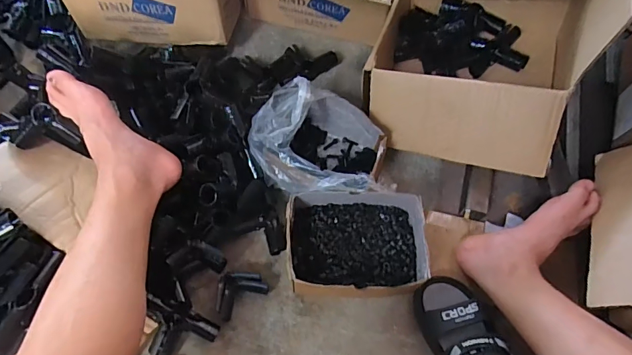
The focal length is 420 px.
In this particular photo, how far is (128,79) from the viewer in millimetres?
728

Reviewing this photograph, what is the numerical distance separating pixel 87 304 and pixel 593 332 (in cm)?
60.0

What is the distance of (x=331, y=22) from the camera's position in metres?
0.909

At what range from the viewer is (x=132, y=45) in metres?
0.941

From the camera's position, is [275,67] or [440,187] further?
[275,67]

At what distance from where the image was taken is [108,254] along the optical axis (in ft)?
1.689

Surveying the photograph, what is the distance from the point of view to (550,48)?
0.852 metres

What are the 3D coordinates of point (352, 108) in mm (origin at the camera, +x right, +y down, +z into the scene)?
(67, -125, 764)

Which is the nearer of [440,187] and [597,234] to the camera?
[597,234]

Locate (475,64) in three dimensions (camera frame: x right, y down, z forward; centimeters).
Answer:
(32.5, -22.9, 85.3)

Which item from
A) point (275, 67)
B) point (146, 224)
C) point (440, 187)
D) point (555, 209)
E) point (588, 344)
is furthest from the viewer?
point (275, 67)

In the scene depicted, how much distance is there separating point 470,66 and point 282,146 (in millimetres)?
452

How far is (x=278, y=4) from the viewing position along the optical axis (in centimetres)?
92.7

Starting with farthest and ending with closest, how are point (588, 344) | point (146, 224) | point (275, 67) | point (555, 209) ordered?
point (275, 67)
point (555, 209)
point (146, 224)
point (588, 344)

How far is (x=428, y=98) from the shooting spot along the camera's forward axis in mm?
709

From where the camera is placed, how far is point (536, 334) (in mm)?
554

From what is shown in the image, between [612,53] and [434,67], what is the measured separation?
1.180ft

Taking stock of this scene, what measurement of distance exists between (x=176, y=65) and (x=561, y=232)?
70.3 centimetres

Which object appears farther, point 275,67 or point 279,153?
point 275,67

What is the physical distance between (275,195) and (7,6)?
29.09 inches

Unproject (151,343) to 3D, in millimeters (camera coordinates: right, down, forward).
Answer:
(-246, 248, 622)

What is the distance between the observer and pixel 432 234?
0.742 m

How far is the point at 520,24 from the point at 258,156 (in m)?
0.629
